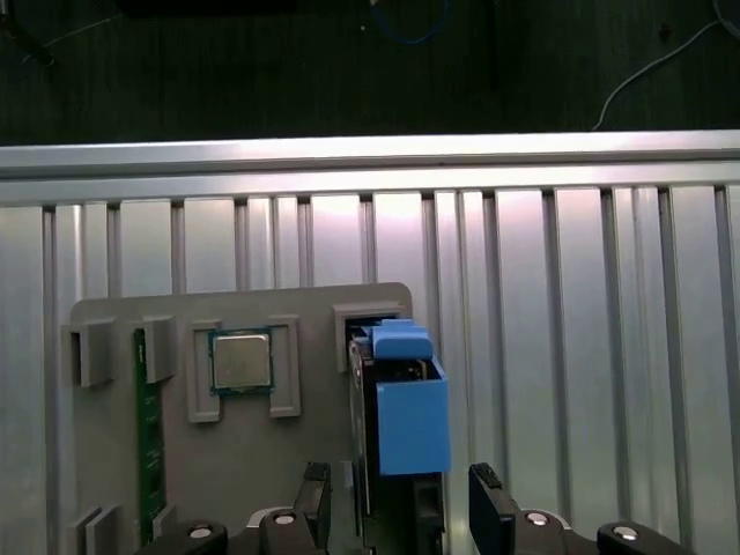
**So is the spot at pixel 527,49 further from the camera than 70 in, would you say? Reply YES or NO.**
NO

**Less than 6 in between the lens and the spot at pixel 414,301? Reply YES or NO.**
NO

**Depth to the spot at pixel 170,426, please. Round it. Answer in a sentence.**
The spot at pixel 170,426 is at a depth of 11 in.

**Checking: how far is the spot at pixel 444,430 from my camera right now? Round it. Answer in a sentence.**
Judging by eye, the spot at pixel 444,430 is 5 in from the camera.

**i need the depth for the spot at pixel 446,264
Round it. Answer in a sentence.**
The spot at pixel 446,264 appears at a camera distance of 11 in.

**If you measured straight from the spot at pixel 446,264 to the spot at pixel 444,430 with a ruler, what would you get? Round it. Answer in a sentence.**
Taking depth into account, the spot at pixel 446,264 and the spot at pixel 444,430 are 7 in apart.

